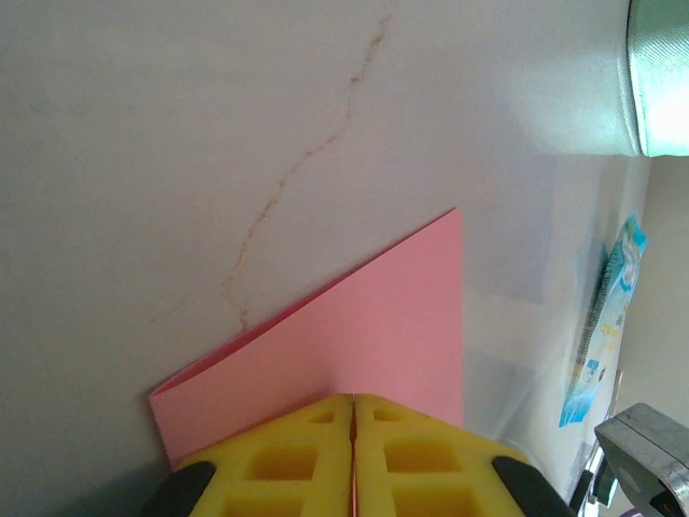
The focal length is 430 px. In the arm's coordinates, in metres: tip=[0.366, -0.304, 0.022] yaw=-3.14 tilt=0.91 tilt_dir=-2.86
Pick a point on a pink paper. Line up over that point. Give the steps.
Pink paper: pixel (379, 333)
Going straight down, the gripper lands at: (337, 408)
Offset right in the image ~ 0.015 m
Offset up in the image ~ 0.014 m
Image right, in the arm's axes = (cos(yaw), sin(yaw)) = (cos(-3.14), sin(-3.14)) = (-1.000, -0.002)
Image up, in the arm's axes = (-sin(yaw), cos(yaw)) = (0.002, -1.000)
Move = offset right * image right + offset up * image up = 0.015 * (-1.000, -0.002) + 0.014 * (0.002, -1.000) = (-0.015, -0.014) m
New position = tip + move = (0.366, -0.304) + (-0.015, -0.014) = (0.351, -0.318) m
Distance to move = sqrt((-0.015)**2 + (-0.014)**2) = 0.021 m
Lined up before the move (within 0.02 m)? 0.021 >= 0.02, so no
